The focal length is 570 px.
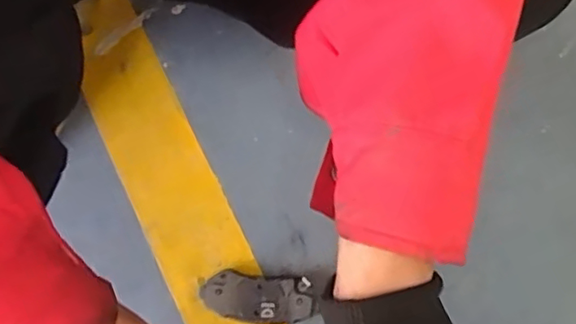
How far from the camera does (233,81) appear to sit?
70.1 centimetres

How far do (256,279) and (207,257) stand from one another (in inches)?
2.43

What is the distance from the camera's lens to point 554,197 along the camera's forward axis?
2.278 feet

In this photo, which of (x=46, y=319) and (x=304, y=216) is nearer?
(x=46, y=319)

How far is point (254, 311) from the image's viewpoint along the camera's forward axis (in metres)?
0.634

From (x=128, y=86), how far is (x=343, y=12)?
495 millimetres

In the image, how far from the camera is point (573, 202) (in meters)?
0.688

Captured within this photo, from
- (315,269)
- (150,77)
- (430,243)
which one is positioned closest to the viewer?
(430,243)

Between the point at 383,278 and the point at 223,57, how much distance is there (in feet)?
1.674

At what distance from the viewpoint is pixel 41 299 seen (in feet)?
0.852

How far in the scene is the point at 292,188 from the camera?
66.0 cm

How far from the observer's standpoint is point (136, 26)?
724 mm

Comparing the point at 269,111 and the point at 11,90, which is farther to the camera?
the point at 269,111

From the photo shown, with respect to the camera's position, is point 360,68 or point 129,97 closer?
point 360,68

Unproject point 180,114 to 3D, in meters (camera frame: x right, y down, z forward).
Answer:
(-0.129, -0.058, 0.695)

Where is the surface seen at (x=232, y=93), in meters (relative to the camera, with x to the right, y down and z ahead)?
(-0.067, -0.084, 0.698)

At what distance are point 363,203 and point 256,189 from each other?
0.420m

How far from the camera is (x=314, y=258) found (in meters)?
0.643

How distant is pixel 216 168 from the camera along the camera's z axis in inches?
26.71

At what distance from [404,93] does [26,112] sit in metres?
0.294

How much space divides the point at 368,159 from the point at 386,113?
23 mm

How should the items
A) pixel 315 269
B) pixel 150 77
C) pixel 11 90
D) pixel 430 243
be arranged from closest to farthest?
pixel 430 243 < pixel 11 90 < pixel 315 269 < pixel 150 77

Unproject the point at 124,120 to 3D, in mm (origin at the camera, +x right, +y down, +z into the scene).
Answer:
(-194, -51, 691)
